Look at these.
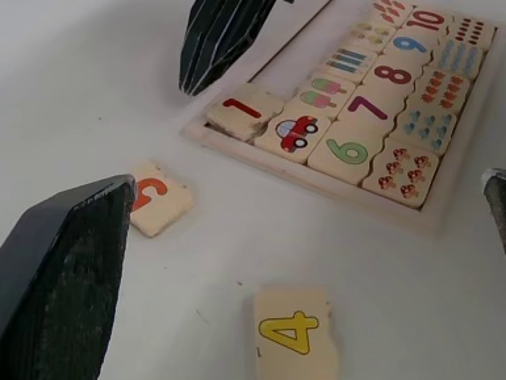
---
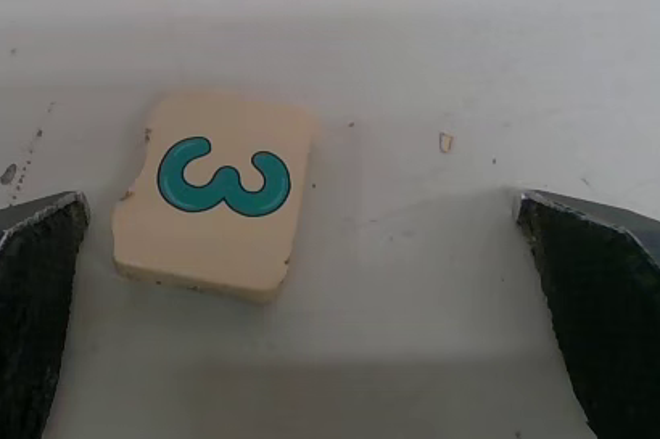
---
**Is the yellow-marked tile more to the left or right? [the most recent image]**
Left.

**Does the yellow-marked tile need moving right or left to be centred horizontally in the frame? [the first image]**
Left.

